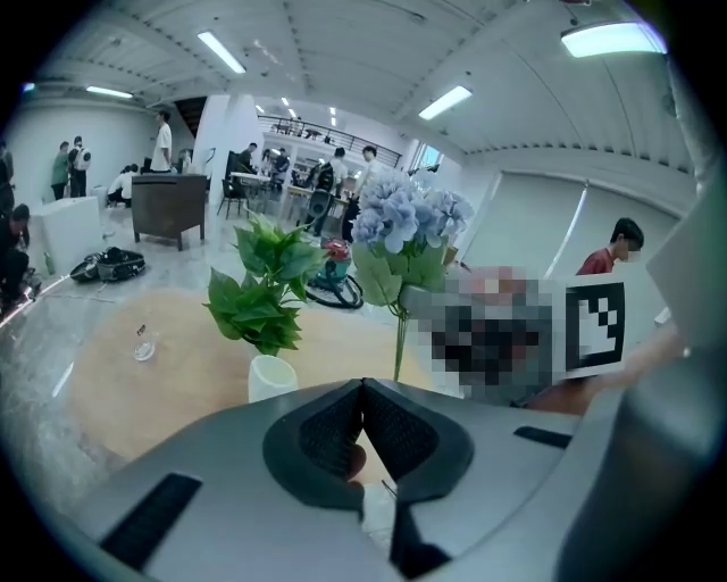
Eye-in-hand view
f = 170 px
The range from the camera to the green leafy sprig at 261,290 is 0.259 m.
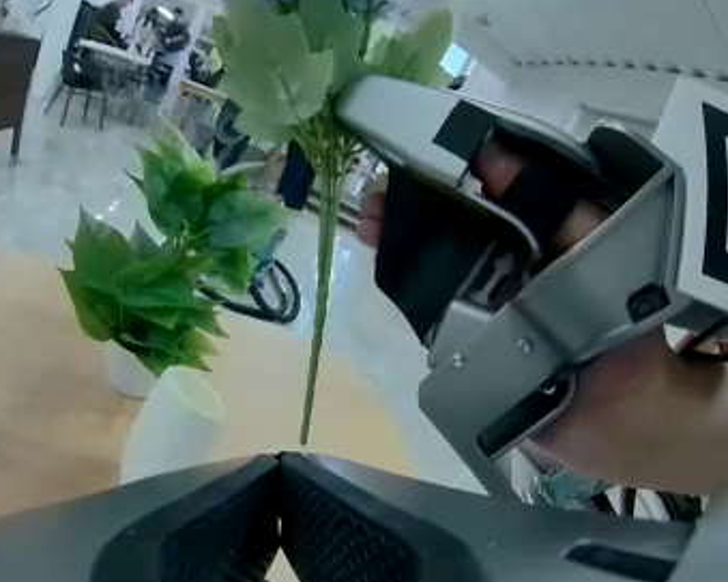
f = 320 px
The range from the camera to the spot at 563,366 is 0.103 m.
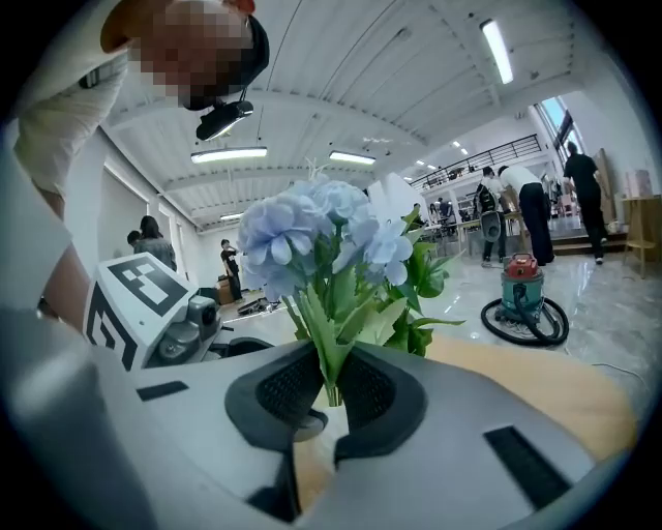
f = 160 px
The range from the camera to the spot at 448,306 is 1.295 m.
